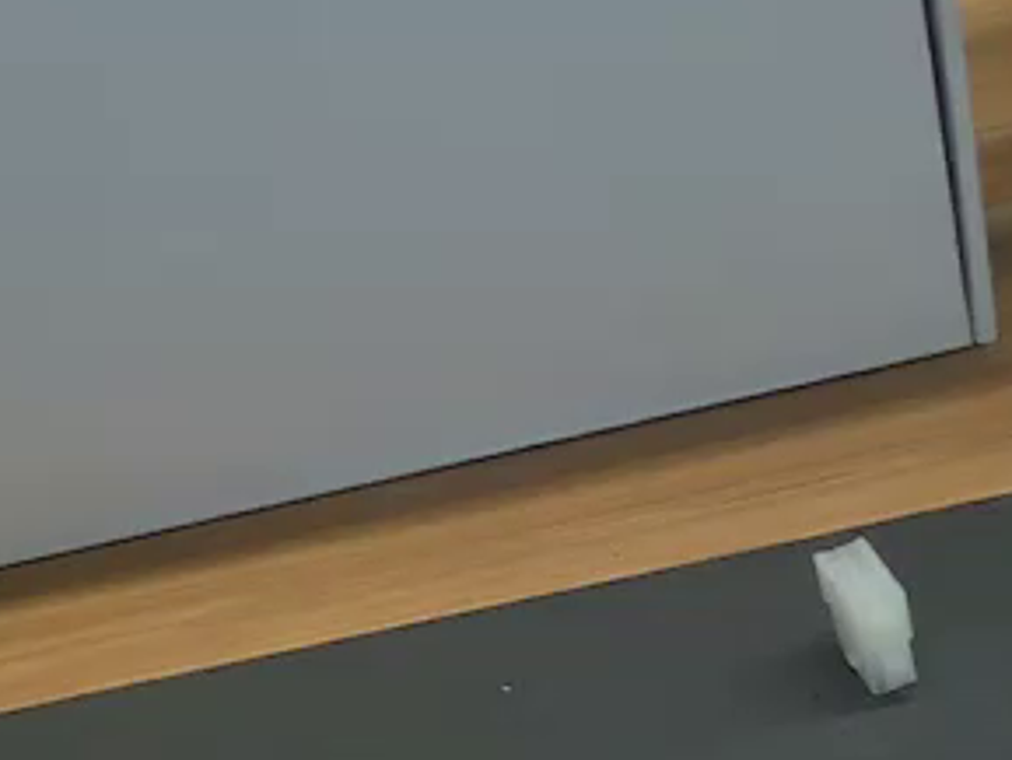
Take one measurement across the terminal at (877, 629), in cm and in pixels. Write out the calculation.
Physical span ≈ 3.3 cm
Endpoints: (843, 543), (900, 686)
Span in the image = √((900 - 843)² + (686 - 543)²) = 154 px
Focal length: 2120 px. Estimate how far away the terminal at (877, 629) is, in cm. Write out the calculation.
Distance from the camera = focal length · physical span / span in the image = 2120 · 3.3 / 154 = 45.4 cm
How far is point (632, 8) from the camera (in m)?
0.51
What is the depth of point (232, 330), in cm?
56.1
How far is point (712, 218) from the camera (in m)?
0.54
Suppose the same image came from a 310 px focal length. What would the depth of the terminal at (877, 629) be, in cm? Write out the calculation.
Distance from the camera = focal length · physical span / span in the image = 310 · 3.3 / 154 = 6.6 cm
